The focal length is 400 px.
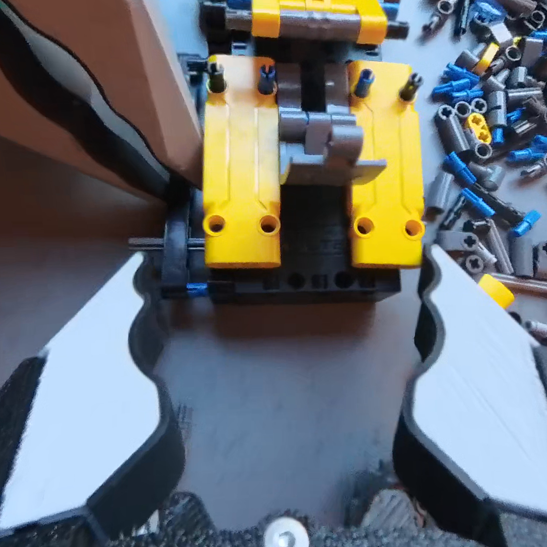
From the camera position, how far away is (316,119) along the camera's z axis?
0.407ft

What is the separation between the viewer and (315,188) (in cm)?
13.5

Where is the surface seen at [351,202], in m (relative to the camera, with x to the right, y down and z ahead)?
(0.026, -0.023, 0.128)

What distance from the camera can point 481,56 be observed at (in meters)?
0.175

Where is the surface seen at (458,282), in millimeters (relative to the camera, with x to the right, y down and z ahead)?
(52, 3, 109)

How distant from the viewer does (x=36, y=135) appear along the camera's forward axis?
122 mm

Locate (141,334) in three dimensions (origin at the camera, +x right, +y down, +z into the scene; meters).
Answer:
(-0.031, 0.015, 0.097)

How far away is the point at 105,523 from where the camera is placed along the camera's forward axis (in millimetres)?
62

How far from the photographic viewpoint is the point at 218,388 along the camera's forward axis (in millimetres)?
145

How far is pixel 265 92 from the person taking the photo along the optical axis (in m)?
0.133

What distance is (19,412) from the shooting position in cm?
7.4

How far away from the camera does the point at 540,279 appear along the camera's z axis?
6.22 inches
